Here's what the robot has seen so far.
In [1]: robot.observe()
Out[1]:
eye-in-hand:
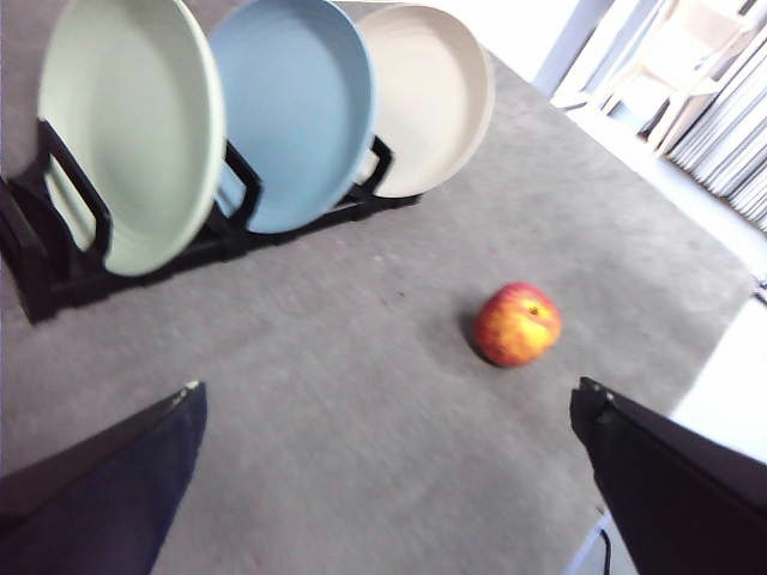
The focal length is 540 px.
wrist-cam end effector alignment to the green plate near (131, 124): 192 mm left / 43 mm up
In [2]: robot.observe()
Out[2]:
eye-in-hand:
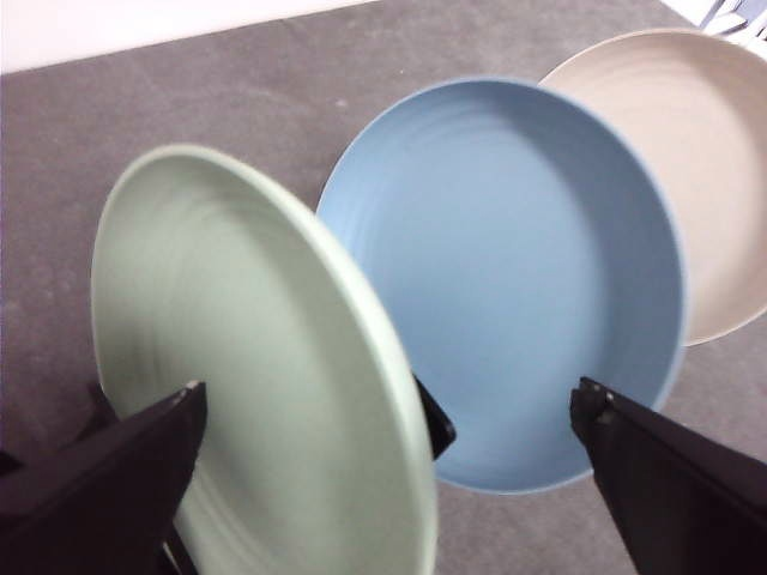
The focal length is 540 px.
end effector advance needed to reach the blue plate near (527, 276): 138 mm
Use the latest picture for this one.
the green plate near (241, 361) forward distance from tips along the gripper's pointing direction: 74 mm
